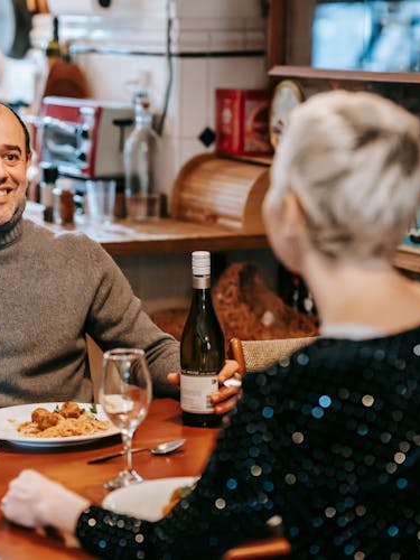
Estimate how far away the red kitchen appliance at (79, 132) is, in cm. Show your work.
Edges: (37, 125), (131, 125)
Physical size ≈ 31.6 cm
Apparent size = 131 − 37 = 94 px
Focal length ≈ 1240 px
Depth = focal length × physical size / apparent size = 1240 × 31.6 / 94 = 416.9 cm
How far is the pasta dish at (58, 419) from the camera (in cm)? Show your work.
Edges: (16, 429), (111, 424)
Physical size ≈ 15.7 cm
Apparent size = √((111 − 16)² + (429 − 424)²) = 95 px
Depth = focal length × physical size / apparent size = 1240 × 15.7 / 95 = 204.9 cm
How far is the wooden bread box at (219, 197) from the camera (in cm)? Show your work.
Edges: (173, 182), (264, 197)
Physical size ≈ 28.4 cm
Apparent size = √((264 − 173)² + (197 − 182)²) = 92 px
Depth = focal length × physical size / apparent size = 1240 × 28.4 / 92 = 382.8 cm
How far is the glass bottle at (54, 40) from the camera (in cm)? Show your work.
Edges: (53, 16), (56, 59)
Physical size ≈ 15.9 cm
Apparent size = √((56 − 53)² + (59 − 16)²) = 43 px
Depth = focal length × physical size / apparent size = 1240 × 15.9 / 43 = 458.5 cm
